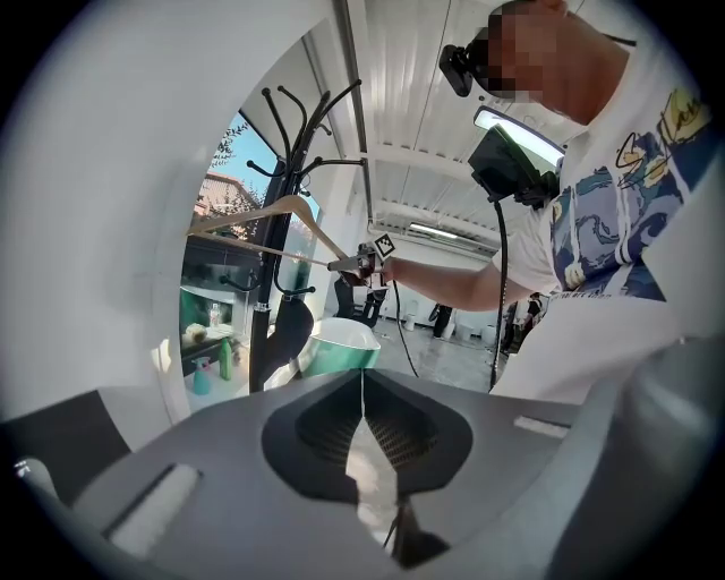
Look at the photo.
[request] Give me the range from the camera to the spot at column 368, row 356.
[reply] I'd estimate 44.5 inches.
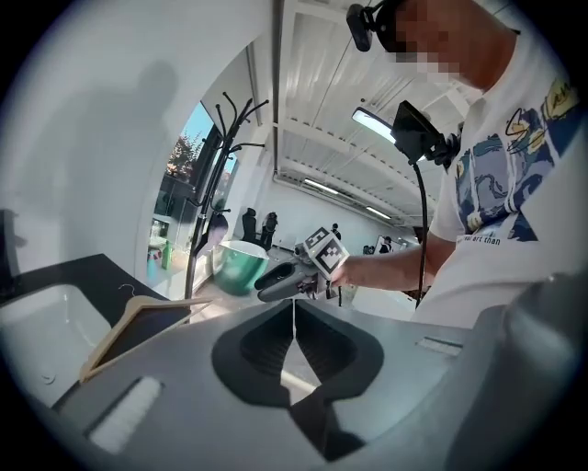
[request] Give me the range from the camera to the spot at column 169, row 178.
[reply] I'd estimate 33.1 inches.
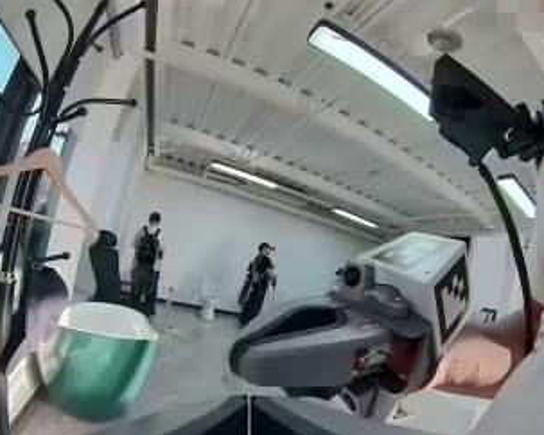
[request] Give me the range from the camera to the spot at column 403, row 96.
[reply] I'd estimate 70.6 inches.
